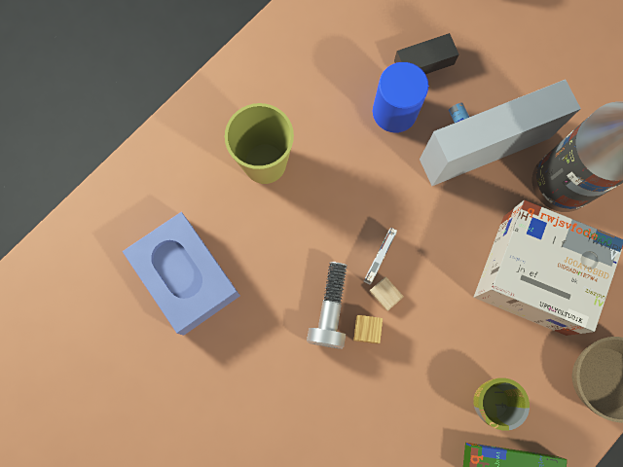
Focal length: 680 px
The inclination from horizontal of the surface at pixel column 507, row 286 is 0°.
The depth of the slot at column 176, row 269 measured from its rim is 1 centimeter.
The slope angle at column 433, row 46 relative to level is 0°.
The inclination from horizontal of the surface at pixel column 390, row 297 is 0°.
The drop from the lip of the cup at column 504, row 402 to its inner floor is 4 centimeters.
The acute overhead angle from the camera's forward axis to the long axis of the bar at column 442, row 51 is 69°.
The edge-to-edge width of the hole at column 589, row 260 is 2 centimeters.
